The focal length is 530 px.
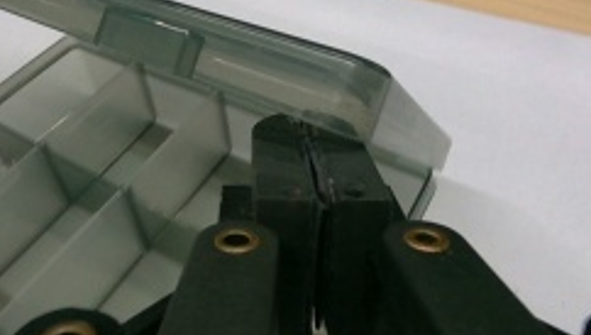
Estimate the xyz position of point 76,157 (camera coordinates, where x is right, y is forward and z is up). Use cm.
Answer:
(-10.0, 23.5, 0.4)

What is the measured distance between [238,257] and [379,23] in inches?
11.36

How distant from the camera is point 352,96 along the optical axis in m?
0.076

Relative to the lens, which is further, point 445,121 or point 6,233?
point 445,121

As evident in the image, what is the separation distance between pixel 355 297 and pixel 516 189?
188mm

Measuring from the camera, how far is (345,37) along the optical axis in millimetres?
321

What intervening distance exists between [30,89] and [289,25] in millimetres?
159

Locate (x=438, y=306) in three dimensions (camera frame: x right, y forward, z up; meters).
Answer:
(0.015, 0.059, -0.015)

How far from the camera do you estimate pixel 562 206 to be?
0.774ft

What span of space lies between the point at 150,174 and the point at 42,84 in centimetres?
9.4

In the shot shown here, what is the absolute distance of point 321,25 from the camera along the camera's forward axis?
0.330 meters

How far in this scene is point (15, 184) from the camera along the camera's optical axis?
0.684 feet

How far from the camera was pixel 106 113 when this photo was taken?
0.800 feet

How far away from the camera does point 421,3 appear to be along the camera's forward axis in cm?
34.0

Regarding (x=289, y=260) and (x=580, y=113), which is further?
(x=580, y=113)

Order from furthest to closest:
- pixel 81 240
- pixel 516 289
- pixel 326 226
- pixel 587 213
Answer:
pixel 587 213
pixel 516 289
pixel 81 240
pixel 326 226

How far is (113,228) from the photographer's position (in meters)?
0.198

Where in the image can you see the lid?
(103,28)
